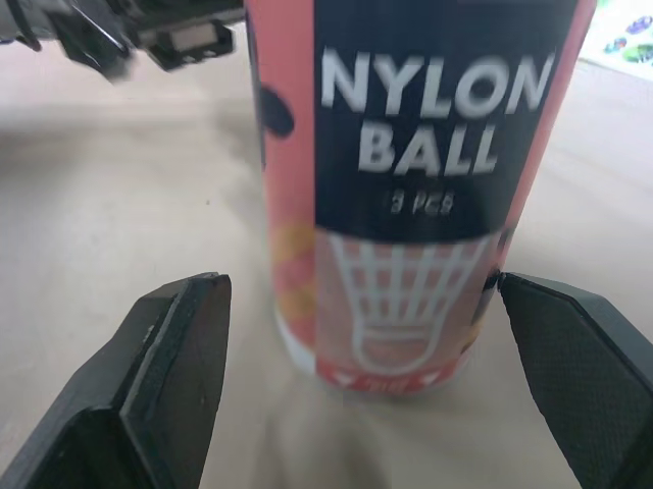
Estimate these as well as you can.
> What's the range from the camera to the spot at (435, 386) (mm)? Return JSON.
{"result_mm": 103}
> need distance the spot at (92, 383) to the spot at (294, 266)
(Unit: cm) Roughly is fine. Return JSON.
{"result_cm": 4}
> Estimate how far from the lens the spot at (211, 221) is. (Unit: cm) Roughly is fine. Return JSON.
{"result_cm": 17}
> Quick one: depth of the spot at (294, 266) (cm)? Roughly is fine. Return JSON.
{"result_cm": 9}
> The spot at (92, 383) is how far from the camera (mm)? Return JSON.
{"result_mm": 56}
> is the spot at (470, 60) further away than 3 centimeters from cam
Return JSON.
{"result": true}
